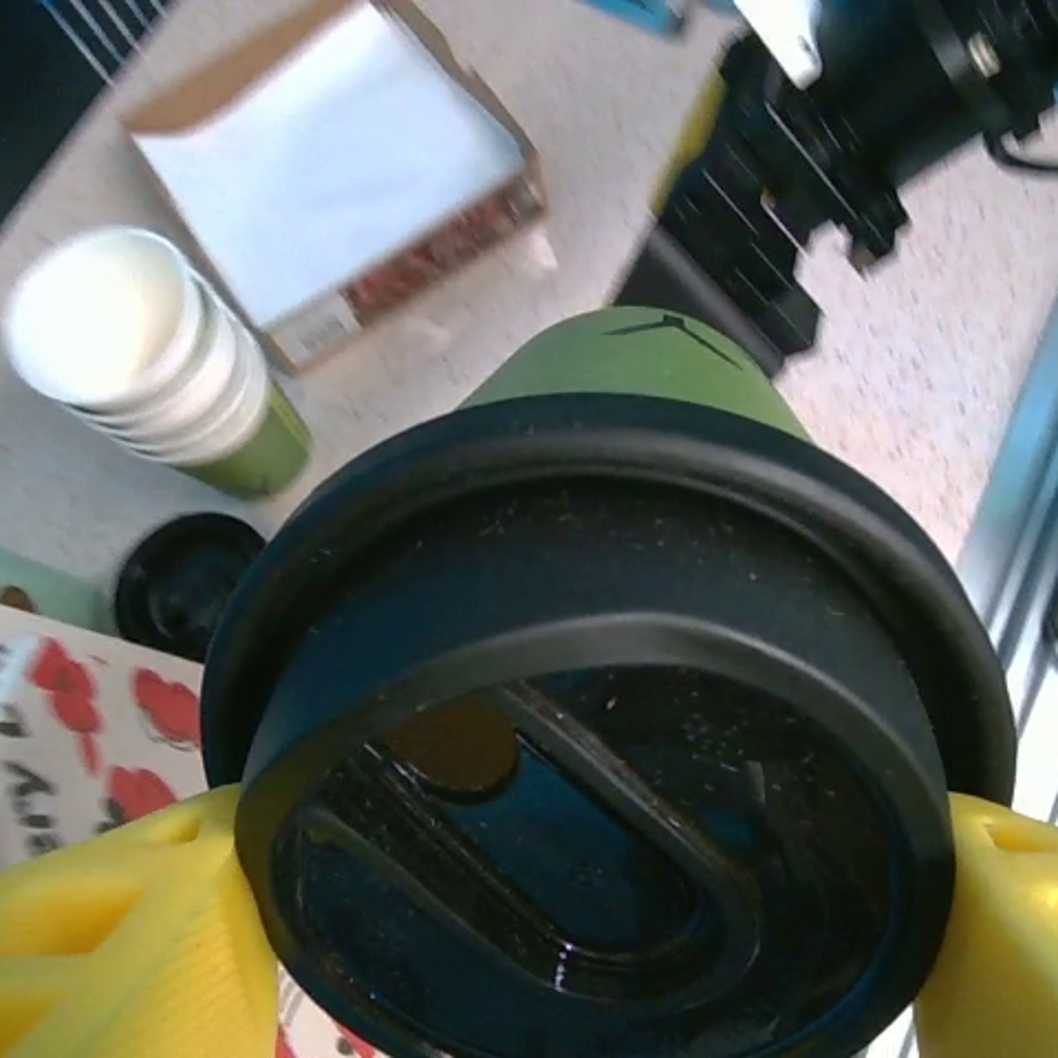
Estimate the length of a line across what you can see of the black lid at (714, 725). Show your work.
Real span ≈ 8.6 cm
Edges: (203, 725), (1010, 725)
Span in pixels = 1010 - 203 = 807 px
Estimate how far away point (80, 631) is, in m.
0.332
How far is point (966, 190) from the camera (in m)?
0.562
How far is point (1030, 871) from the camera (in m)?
0.072
